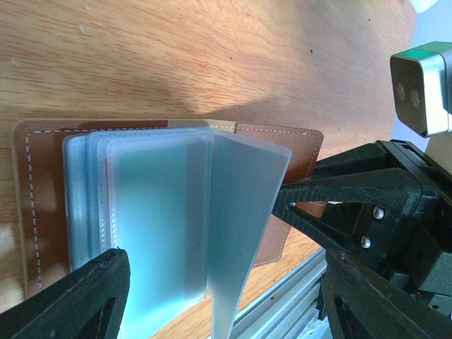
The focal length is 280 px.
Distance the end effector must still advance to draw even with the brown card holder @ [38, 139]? 0.011 m
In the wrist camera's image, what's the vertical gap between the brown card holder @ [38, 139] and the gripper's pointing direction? 0.042 m up
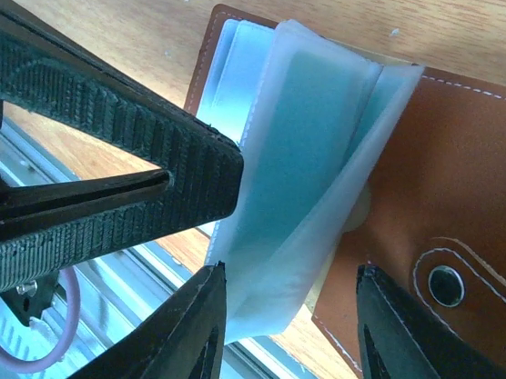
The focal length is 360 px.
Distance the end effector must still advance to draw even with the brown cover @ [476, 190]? 0.014 m
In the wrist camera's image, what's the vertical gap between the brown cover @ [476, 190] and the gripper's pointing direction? 0.021 m up
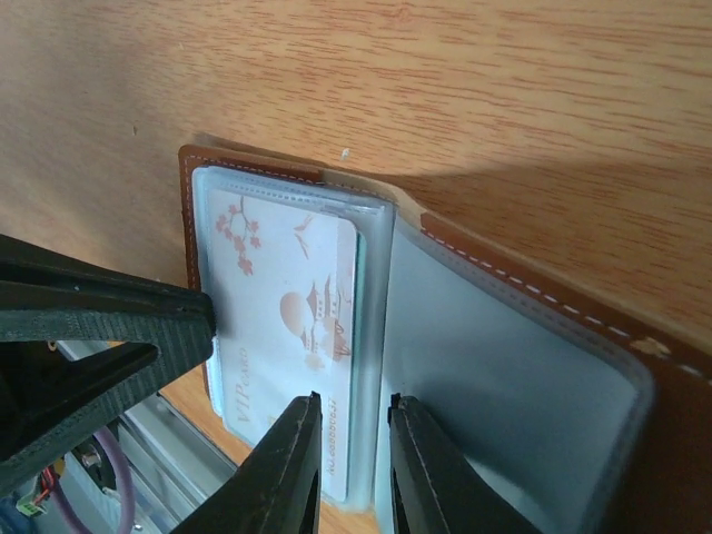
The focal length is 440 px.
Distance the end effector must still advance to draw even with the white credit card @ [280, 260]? 0.034 m
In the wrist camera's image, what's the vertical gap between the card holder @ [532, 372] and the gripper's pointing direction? 0.018 m up
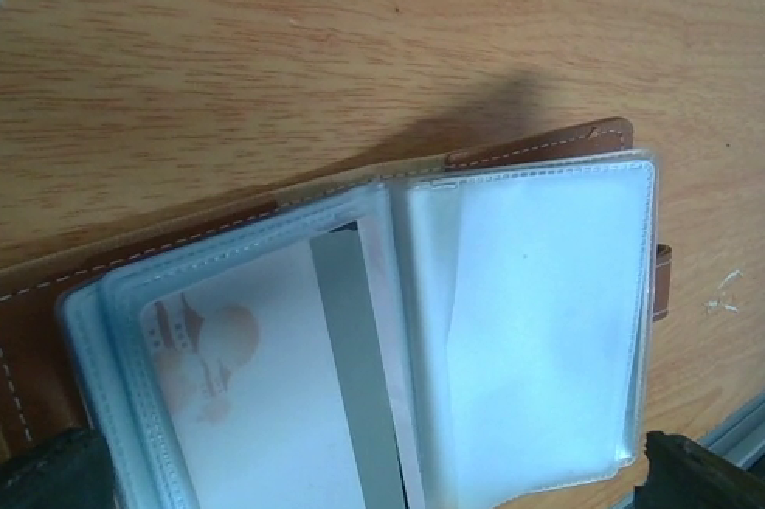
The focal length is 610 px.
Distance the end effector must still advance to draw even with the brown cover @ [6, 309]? 0.007 m
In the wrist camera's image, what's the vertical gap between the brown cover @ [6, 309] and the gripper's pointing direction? 0.024 m up
